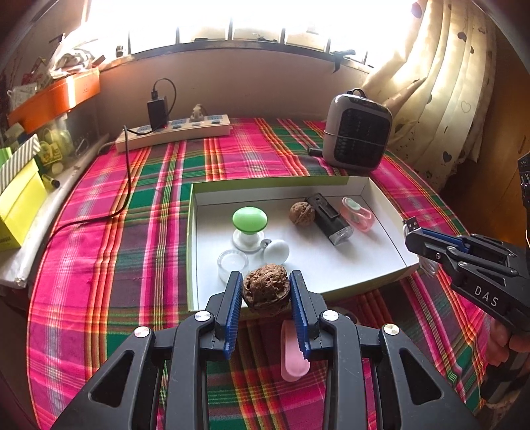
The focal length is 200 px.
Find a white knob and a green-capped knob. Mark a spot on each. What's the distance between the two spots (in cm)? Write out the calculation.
White knob: at (277, 250), depth ~ 18.1 cm
Green-capped knob: at (249, 219), depth ~ 19.0 cm
Offset in the image plane ~ 3.8 cm
Depth offset = 19.0 - 18.1 = 0.9 cm
Total distance = sqrt(offset in the image plane**2 + depth offset**2) = sqrt(3.8**2 + 0.9**2) = 3.9 cm
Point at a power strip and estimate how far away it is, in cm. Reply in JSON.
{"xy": [171, 131], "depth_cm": 34.9}
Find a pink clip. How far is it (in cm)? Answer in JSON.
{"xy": [356, 213], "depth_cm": 23.0}
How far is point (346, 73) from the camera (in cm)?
45.2
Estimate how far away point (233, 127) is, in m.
0.427
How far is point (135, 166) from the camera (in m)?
0.298
